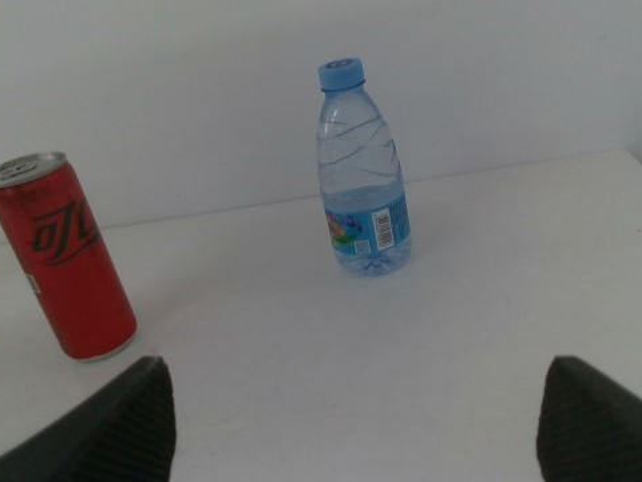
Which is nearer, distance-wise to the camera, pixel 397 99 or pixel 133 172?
pixel 397 99

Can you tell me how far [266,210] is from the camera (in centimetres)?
64.8

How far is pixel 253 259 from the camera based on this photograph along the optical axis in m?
0.556

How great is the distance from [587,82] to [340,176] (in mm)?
287

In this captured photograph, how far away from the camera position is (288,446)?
13.49 inches

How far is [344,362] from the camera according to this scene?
1.312ft

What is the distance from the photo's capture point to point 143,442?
0.102 meters

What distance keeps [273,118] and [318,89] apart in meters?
0.055

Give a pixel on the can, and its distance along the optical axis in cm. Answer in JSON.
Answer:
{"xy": [62, 255], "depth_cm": 41.0}

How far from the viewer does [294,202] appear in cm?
65.3

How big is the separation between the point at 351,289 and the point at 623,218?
0.231 m

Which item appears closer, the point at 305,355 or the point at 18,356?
the point at 305,355

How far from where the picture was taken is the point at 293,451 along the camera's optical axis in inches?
13.30

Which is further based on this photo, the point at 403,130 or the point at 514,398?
the point at 403,130

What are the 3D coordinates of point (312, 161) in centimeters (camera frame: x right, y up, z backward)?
(-0.9, 8.3, -63.3)

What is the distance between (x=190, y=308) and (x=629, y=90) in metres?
0.456

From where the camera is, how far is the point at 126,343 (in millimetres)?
468

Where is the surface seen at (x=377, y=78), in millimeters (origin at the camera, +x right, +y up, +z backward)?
(55, 157, -587)
